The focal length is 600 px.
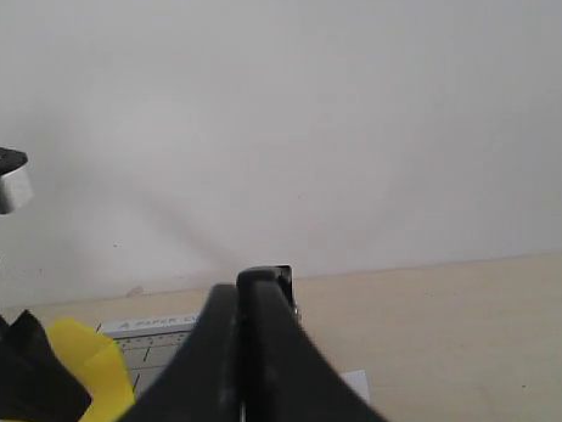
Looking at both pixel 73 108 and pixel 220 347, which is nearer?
pixel 220 347

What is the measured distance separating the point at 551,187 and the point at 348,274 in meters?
0.23

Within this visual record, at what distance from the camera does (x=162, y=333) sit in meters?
0.55

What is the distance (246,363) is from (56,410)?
0.872 feet

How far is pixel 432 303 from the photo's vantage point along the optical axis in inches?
24.28

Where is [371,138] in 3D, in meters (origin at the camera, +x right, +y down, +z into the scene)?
(0.096, -0.077, 0.636)

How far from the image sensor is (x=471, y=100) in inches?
24.35

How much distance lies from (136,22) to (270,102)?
0.16 meters

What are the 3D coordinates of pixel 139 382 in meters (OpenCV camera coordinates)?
(-0.114, 0.137, 0.490)

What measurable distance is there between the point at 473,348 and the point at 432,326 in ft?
0.15

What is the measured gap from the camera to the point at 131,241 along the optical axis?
0.69m

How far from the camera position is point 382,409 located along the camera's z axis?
483 millimetres

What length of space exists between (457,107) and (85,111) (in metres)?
0.39

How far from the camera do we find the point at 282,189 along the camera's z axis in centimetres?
66.1

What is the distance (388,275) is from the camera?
68.3 cm

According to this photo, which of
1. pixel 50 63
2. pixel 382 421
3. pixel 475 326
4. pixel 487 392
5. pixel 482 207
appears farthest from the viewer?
pixel 482 207

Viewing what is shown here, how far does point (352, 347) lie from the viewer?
563 millimetres

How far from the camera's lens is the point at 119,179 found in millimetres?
661

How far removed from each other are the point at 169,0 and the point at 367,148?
0.26m

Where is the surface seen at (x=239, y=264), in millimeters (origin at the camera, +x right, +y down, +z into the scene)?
(-49, 62, 698)

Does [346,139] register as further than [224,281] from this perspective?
No

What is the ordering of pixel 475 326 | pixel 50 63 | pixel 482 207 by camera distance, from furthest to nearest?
pixel 482 207 > pixel 50 63 > pixel 475 326

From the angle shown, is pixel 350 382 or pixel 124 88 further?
pixel 124 88
